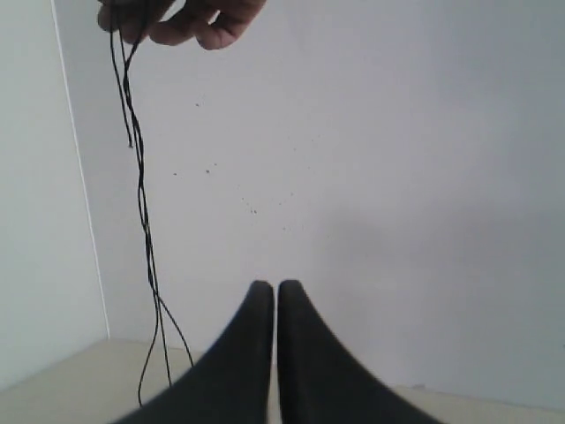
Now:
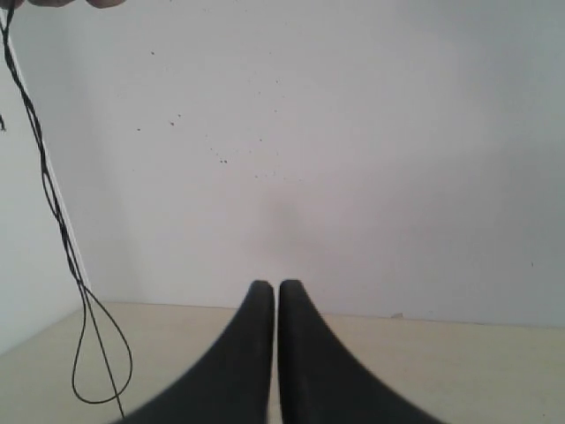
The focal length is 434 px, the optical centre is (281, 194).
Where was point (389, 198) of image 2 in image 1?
[415, 264]
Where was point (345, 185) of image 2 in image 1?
[371, 247]
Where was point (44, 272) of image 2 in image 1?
[65, 303]
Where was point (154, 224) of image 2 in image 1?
[178, 266]
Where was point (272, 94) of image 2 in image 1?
[306, 151]
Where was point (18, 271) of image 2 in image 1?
[40, 299]
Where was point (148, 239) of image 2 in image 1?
[170, 280]
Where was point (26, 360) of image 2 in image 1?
[34, 391]
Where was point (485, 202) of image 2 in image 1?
[514, 279]
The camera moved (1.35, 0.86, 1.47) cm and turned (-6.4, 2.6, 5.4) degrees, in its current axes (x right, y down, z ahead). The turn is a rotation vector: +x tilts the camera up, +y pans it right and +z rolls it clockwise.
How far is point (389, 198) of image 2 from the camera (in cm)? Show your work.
In image 1: (415, 264)
Lens distortion: small
Without the rotation = (415, 264) rotated by (6.4, -2.6, -5.4) degrees = (396, 203)
Parallax in x = 396 - 389 = 7 px, too small to triangulate
Depth by eye ≈ 70.5 cm
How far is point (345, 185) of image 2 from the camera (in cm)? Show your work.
In image 1: (371, 247)
Lens distortion: small
Without the rotation = (371, 247) rotated by (6.4, -2.6, -5.4) degrees = (352, 190)
Parallax in x = 352 - 345 = 7 px, too small to triangulate
Depth by eye ≈ 72.7 cm
